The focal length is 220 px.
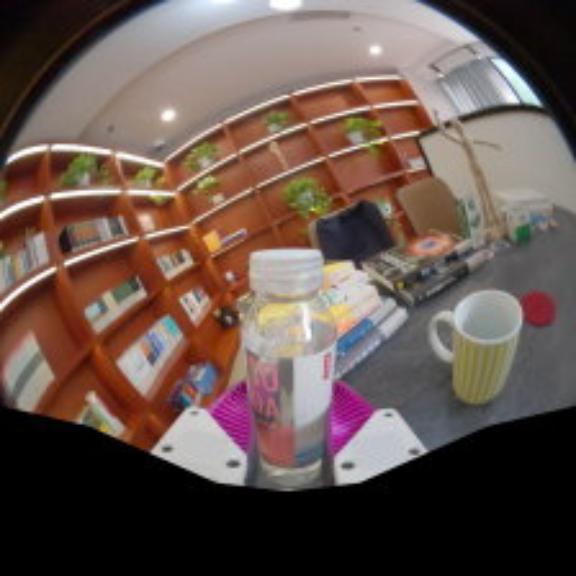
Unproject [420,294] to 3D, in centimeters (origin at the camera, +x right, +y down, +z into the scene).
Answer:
(22.8, 1.3, 34.4)

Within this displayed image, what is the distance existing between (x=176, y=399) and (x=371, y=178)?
2816 mm

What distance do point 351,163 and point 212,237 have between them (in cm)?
176.3

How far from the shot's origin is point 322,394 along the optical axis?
9.6cm

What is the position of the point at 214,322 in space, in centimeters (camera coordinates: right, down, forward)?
(-90.1, 43.3, 258.6)

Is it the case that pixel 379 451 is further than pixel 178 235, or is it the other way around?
pixel 178 235

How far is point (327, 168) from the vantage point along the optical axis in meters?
2.171

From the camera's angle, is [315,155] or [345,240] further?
[315,155]

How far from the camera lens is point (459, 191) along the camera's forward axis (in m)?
0.983

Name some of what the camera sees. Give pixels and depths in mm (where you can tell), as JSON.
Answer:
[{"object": "clear plastic water bottle", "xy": [289, 361]}, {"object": "grey table", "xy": [425, 387], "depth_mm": 205}, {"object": "yellow-and-white striped mug", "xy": [482, 345]}]

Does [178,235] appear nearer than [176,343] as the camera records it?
No

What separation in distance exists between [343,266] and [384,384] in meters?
0.218

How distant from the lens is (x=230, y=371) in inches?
77.85

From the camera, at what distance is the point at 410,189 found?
92.3 centimetres

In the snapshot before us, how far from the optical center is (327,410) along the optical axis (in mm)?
101

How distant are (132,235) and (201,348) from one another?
107.6 centimetres

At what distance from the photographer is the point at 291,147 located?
6.922 ft

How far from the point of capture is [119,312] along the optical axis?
3.780 ft
